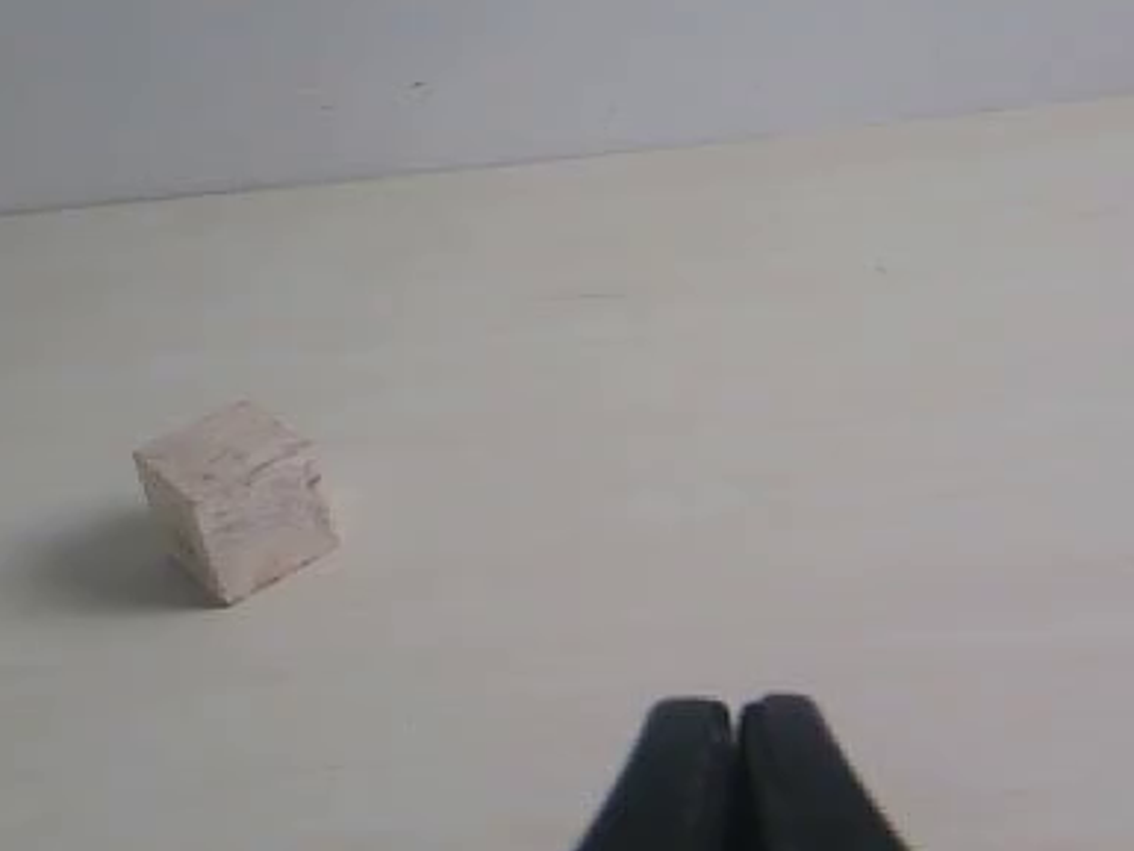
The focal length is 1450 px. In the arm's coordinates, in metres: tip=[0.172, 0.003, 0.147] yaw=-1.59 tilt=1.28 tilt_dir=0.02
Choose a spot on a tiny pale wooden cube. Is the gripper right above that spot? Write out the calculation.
Tiny pale wooden cube: at (234, 481)
Going straight down, the gripper lands: below the image
Offset right in the image: about -0.155 m
Offset up in the image: about 0.246 m
Image right, in the arm's axes = (cos(yaw), sin(yaw)) = (cos(-1.59), sin(-1.59)) = (-0.019, -1.000)
Image up, in the arm's axes = (-sin(yaw), cos(yaw)) = (1.000, -0.019)
Move = offset right * image right + offset up * image up = -0.155 * (-0.019, -1.000) + 0.246 * (1.000, -0.019) = (0.249, 0.150) m
Goal = tip + move = (0.172, 0.003) + (0.249, 0.150) = (0.421, 0.153) m
Length of the move = sqrt(0.249^2 + 0.150^2) = 0.291 m
Lined up (within 0.02 m)? 0.291 >= 0.02, so no
